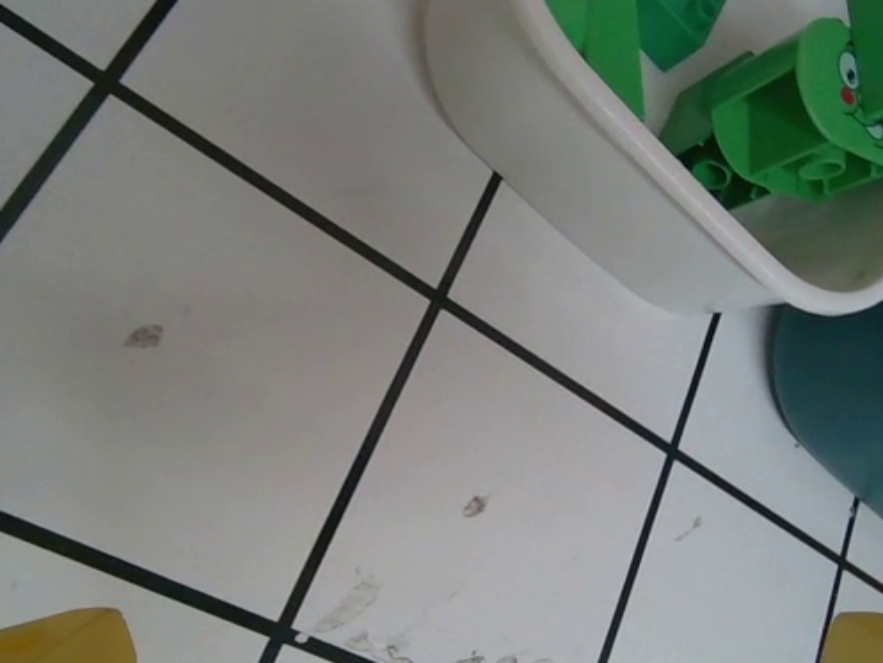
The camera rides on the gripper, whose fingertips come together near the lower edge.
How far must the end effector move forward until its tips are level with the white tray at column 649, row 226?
approx. 123 mm

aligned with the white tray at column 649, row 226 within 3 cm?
no

